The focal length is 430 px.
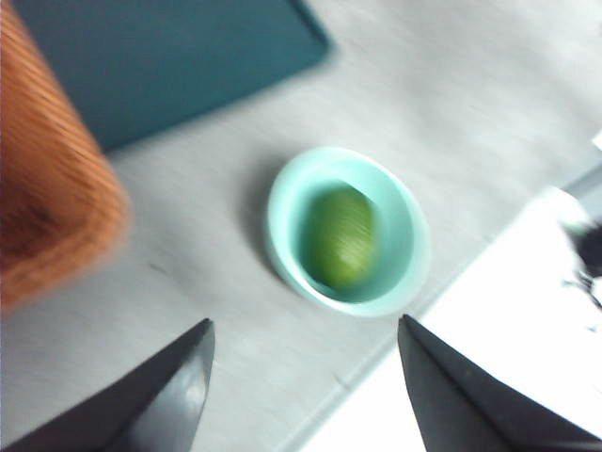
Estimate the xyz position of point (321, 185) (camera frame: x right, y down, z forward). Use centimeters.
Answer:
(1.0, -3.3, 33.8)

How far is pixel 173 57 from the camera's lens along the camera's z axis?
344mm

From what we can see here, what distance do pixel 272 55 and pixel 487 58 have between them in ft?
0.99

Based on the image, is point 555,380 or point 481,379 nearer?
point 481,379

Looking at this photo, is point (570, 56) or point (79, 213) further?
point (570, 56)

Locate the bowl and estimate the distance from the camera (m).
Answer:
[397,227], 0.338 m

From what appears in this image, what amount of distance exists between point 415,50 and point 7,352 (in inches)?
18.22

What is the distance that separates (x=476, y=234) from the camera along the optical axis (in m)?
0.43

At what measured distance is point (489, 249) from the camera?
1.419 ft

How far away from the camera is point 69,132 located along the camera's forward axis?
232 mm

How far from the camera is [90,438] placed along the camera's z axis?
69mm

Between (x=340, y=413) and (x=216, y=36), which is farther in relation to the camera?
(x=216, y=36)

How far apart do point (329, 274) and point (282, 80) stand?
18.7 centimetres

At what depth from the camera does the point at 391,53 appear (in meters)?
0.46

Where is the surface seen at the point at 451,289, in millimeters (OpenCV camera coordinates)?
(133, 58, 395)

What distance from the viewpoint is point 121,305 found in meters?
0.27

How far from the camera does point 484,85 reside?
51.7cm

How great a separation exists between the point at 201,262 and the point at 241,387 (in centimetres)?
9.0
